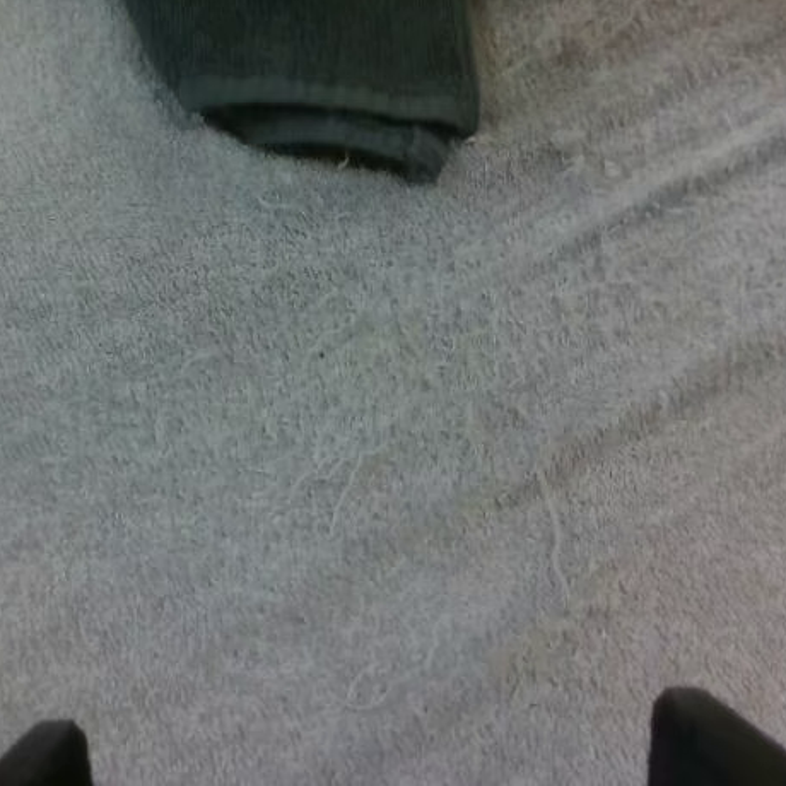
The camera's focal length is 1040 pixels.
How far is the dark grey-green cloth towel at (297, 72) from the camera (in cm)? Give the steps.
Real size ≈ 12.1 cm
Edge pixels: (161, 72), (474, 72)
Apparent size = 474 - 161 = 313 px
Distance from the camera = focal length * real size / apparent size = 1040 * 12.1 / 313 = 40.2 cm
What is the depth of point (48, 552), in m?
0.330
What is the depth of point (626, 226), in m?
0.402
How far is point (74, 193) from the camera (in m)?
0.376
